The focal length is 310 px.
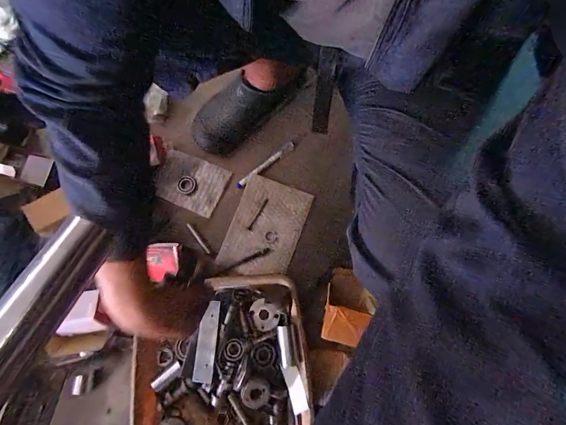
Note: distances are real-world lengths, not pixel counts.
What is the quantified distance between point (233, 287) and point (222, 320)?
5.6 centimetres

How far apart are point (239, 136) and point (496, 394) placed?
1.973ft

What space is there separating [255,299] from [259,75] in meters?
0.409

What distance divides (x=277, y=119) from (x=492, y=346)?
0.538 metres

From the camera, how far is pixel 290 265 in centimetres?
57.9

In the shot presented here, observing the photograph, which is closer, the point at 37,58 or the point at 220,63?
the point at 37,58

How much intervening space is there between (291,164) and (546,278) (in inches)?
18.25

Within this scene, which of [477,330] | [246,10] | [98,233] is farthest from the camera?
[477,330]

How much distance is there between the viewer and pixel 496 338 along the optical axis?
0.485 meters

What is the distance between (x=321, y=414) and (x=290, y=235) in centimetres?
30.5

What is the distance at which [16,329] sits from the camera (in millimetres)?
129

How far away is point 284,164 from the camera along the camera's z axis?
0.622 m

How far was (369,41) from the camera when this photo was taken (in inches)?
11.05

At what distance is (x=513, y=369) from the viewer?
0.463 metres

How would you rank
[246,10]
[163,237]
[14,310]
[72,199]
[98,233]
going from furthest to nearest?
[163,237] → [72,199] → [246,10] → [98,233] → [14,310]

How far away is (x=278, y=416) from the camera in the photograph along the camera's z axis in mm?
509

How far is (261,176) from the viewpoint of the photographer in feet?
2.027

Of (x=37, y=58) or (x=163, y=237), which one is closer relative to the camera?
(x=37, y=58)

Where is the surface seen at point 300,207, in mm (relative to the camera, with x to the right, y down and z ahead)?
(35, -11, 600)

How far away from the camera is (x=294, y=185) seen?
61.3 centimetres

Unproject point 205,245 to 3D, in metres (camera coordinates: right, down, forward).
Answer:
(-0.147, 0.062, 0.590)

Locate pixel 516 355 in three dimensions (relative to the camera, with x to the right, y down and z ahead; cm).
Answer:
(35.5, 21.8, 47.1)

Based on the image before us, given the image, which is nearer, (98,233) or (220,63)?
(98,233)
